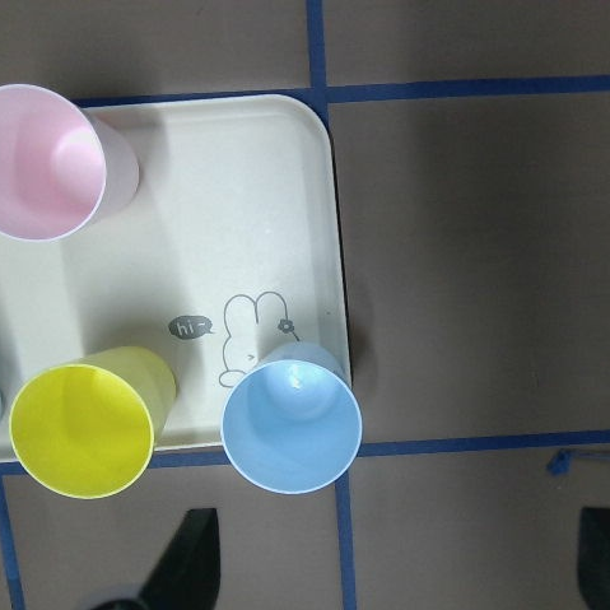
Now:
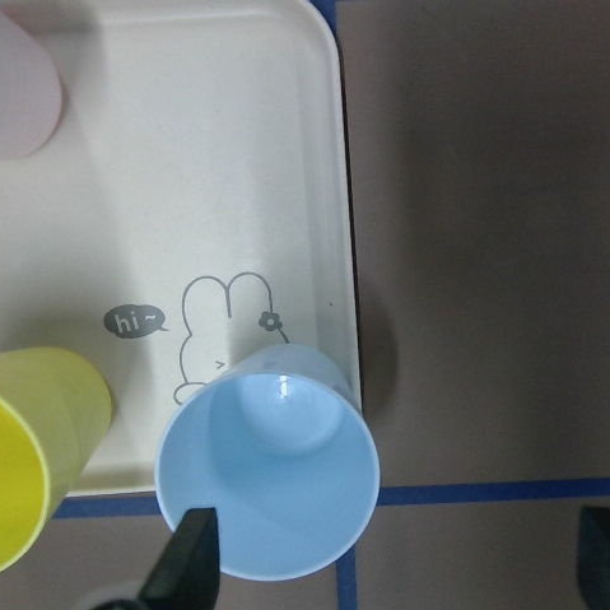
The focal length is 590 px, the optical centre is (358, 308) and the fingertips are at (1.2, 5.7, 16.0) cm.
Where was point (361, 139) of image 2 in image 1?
[347, 197]
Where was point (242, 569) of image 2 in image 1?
[274, 487]
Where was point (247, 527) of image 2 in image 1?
[276, 464]
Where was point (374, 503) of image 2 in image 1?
[358, 447]
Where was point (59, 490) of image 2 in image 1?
[157, 441]
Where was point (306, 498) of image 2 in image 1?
[314, 447]
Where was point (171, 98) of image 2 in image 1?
[214, 172]
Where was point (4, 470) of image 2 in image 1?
[107, 432]
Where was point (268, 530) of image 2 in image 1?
[290, 466]
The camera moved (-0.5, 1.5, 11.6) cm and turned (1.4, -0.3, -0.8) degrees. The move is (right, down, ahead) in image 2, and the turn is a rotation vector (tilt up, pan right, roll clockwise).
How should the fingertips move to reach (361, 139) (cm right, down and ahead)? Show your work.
In image 1: (347, 197)
Lens distortion: small
Corrected for the turn = (347, 197) rotated by (-1.4, 0.3, 0.8) degrees = (352, 212)
Shift in y = 212 − 139 = 73 px
Pixels from centre = 212 − 308 = -96 px
Depth = (focal length × move down − pixels from centre × move ahead) ÷ shift = (590 × 1.5 − (-96) × 11.6) ÷ 73 = (885 − (-1113.6)) ÷ 73 = 1998.6 ÷ 73 = 27.4 cm
Right of the camera = (x − centre x) × depth ÷ focal length = (361 − 358) × 27.4 ÷ 590 = 0.1 cm
Down from the camera = (y − centre y) × depth ÷ focal length = (139 − 308) × 27.4 ÷ 590 = -7.8 cm
From the fingertips = (right, down, depth) − fingertips = (0.1, -7.8, 27.4) − (1.2, 5.7, 16.0) = (-1.1, -13.5, 11.4) cm
Between the fingers? no
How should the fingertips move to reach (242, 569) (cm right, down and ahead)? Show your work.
In image 1: (274, 487)
Lens distortion: small
Corrected for the turn = (274, 487) rotated by (-1.4, 0.3, 0.8) degrees = (274, 502)
Shift in y = 502 − 569 = -67 px
Pixels from centre = 502 − 308 = 194 px
Depth = (focal length × move down − pixels from centre × move ahead) ÷ shift = (590 × 1.5 − 194 × 11.6) ÷ (-67) = (885 − 2250.4) ÷ (-67) = -1365.4 ÷ (-67) = 20.4 cm
Right of the camera = (x − centre x) × depth ÷ focal length = (242 − 358) × 20.4 ÷ 590 = -4.0 cm
Down from the camera = (y − centre y) × depth ÷ focal length = (569 − 308) × 20.4 ÷ 590 = 9.0 cm
From the fingertips = (right, down, depth) − fingertips = (-4.0, 9.0, 20.4) − (1.2, 5.7, 16.0) = (-5.2, 3.3, 4.4) cm
Between the fingers? no
